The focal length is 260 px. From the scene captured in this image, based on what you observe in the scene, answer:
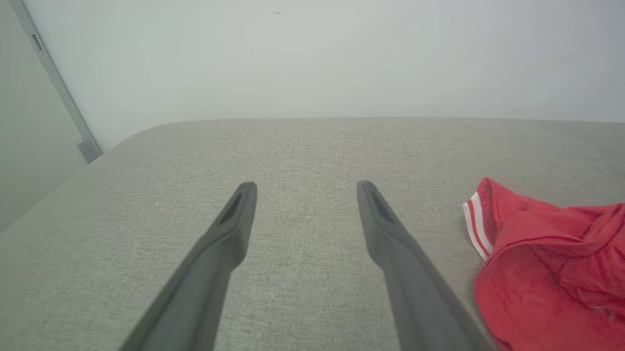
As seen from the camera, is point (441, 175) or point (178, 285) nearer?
point (178, 285)

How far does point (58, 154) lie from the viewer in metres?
0.671

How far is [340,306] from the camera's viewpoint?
0.181 meters

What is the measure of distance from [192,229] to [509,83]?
0.720 m

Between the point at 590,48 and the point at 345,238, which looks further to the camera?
the point at 590,48

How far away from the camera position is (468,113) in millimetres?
625

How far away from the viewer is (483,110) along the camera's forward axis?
615 mm

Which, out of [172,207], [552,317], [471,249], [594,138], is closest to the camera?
[552,317]

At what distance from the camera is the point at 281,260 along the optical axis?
21.1 cm

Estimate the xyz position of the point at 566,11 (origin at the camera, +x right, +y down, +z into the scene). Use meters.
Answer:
(0.530, -0.343, 0.478)

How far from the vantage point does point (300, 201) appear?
0.867 feet

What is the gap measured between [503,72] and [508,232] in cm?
56.9

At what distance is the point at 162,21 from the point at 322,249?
646 mm

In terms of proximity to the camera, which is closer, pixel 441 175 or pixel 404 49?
pixel 441 175

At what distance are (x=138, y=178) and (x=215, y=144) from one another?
0.365 feet

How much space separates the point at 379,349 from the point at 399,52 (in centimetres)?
57.9

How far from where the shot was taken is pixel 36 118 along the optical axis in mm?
608

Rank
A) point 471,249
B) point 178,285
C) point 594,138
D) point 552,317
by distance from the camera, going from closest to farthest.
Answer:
point 178,285 → point 552,317 → point 471,249 → point 594,138

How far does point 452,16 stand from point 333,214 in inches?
20.93

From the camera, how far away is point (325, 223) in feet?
0.782

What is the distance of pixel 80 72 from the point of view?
651mm

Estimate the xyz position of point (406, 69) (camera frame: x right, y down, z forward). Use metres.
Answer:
(0.220, -0.247, 0.579)

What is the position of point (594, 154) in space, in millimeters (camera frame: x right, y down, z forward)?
(370, -27, 306)
